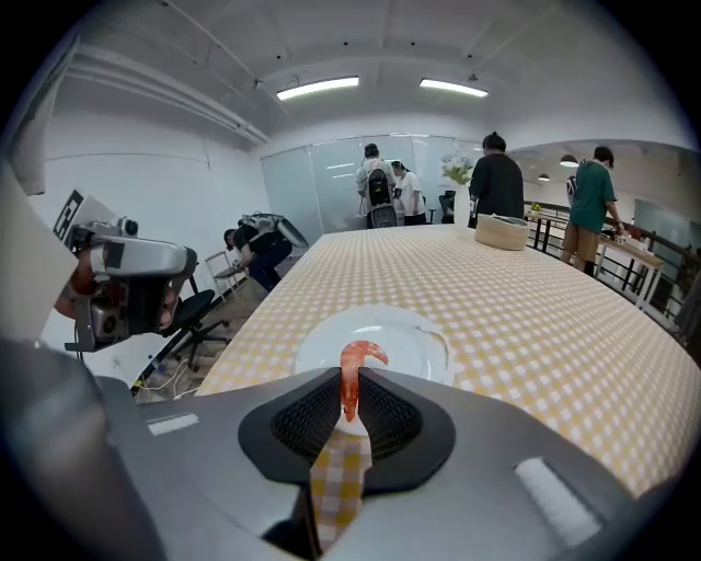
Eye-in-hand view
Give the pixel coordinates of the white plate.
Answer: <408, 342>
